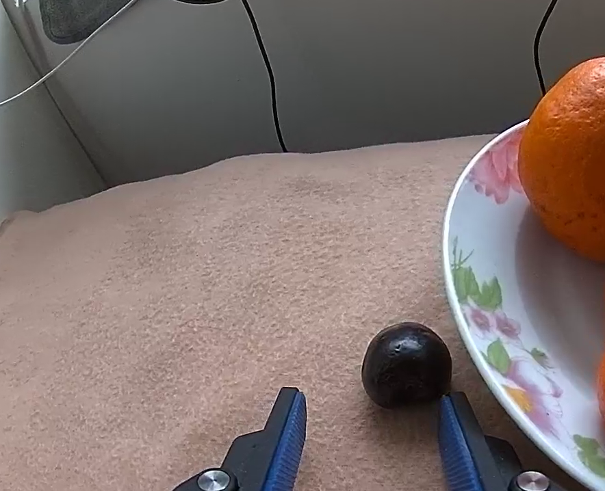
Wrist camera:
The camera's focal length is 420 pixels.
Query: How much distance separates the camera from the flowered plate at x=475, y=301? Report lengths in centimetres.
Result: Looks like 10.9cm.
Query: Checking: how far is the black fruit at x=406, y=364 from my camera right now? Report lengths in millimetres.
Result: 114mm from the camera.
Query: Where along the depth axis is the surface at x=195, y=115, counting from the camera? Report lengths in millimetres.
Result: It's about 400mm away.
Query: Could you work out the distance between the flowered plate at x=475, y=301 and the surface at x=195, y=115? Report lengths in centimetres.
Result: roughly 36.1cm
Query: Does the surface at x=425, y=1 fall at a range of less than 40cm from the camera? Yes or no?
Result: Yes.
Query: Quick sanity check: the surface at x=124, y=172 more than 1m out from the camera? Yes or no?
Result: No.
